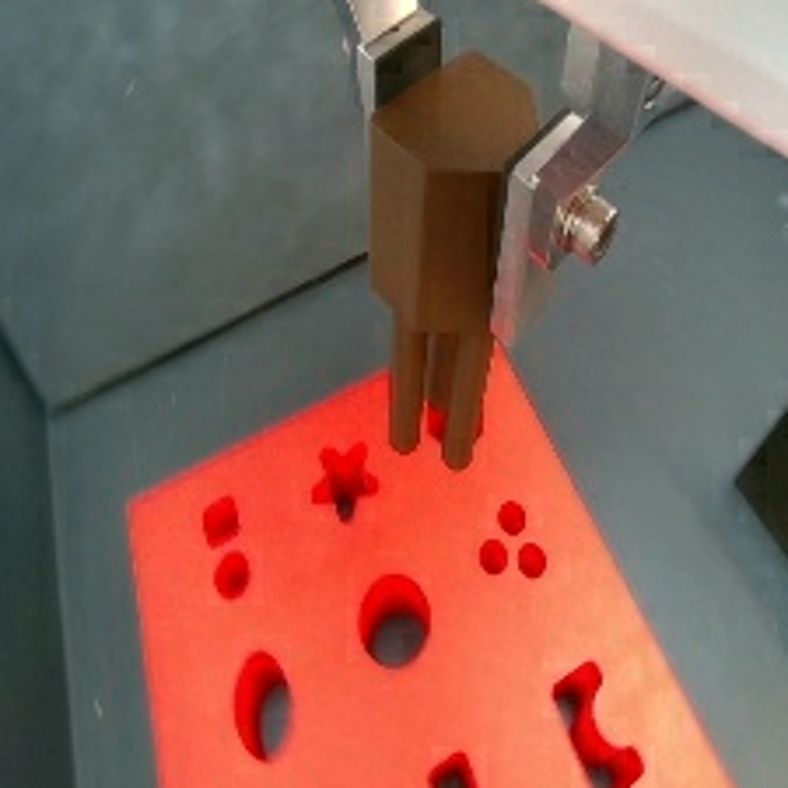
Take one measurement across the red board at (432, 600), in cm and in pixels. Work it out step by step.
Physical size ≈ 24.1 cm
Opposite edges: (145, 634), (622, 578)
Size in the image = √((622 - 145)² + (634 - 578)²) = 480 px
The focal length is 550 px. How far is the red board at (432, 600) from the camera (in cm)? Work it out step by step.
Depth = focal length × physical size / size in the image = 550 × 24.1 / 480 = 27.6 cm
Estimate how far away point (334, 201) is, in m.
0.428
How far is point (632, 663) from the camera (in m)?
0.262
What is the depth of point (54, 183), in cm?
36.7
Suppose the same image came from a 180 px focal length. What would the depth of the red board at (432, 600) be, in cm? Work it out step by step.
Depth = focal length × physical size / size in the image = 180 × 24.1 / 480 = 9.0 cm
